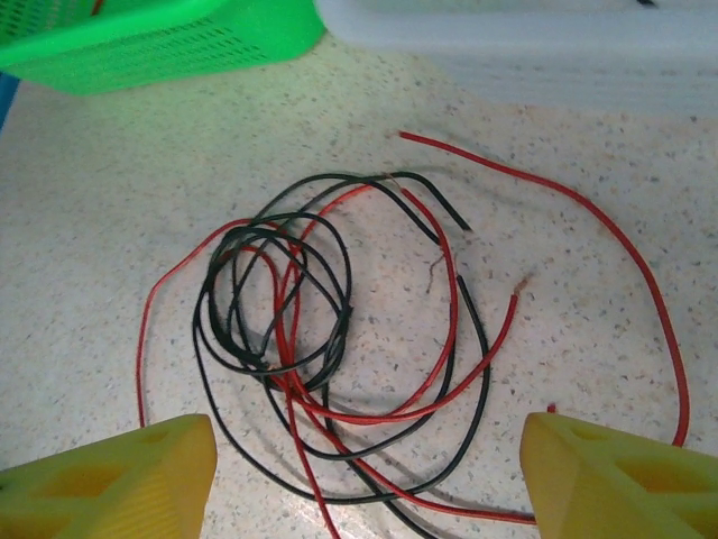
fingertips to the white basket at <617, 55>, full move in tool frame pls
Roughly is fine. The TCP reaches the white basket at <617, 55> after a tool-frame translation of 7 cm right, 7 cm up and 6 cm forward.
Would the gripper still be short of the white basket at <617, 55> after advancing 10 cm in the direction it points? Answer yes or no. no
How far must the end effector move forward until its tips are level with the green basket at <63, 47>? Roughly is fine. Along the gripper's pointing direction, the green basket at <63, 47> lies ahead of the fingertips by 24 cm.
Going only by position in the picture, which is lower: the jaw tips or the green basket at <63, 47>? The jaw tips are lower in the picture.
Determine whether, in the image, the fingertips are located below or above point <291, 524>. In the image, the fingertips are above point <291, 524>.
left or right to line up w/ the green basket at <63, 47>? Relative to the gripper, the green basket at <63, 47> is on the left.
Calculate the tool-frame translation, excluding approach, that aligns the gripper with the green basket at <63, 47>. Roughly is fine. The sideways and vertical offset from the gripper's axis to the green basket at <63, 47> is 19 cm left and 8 cm up.
